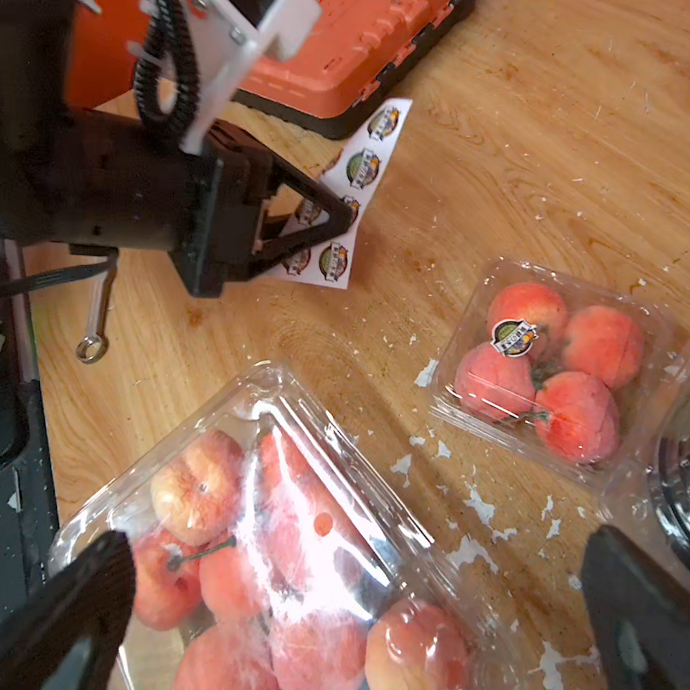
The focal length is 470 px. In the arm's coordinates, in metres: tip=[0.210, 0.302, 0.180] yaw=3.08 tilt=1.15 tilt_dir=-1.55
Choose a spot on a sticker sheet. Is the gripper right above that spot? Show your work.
Sticker sheet: at (321, 264)
Going straight down, the gripper lands at: (415, 620)
Offset right in the picture: about -0.059 m
Offset up in the picture: about 0.208 m
Picture right, in the arm's axes = (cos(yaw), sin(yaw)) = (cos(3.08), sin(3.08)) = (-0.998, 0.062)
Picture up, in the arm's axes = (-sin(yaw), cos(yaw)) = (-0.062, -0.998)
Move = offset right * picture right + offset up * picture up = -0.059 * (-0.998, 0.062) + 0.208 * (-0.062, -0.998) = (0.046, -0.211) m
New position = tip + move = (0.210, 0.302) + (0.046, -0.211) = (0.256, 0.091) m
Distance to move = sqrt(0.046^2 + (-0.211)^2) = 0.216 m
Lined up (within 0.02 m)? 0.216 >= 0.02, so no
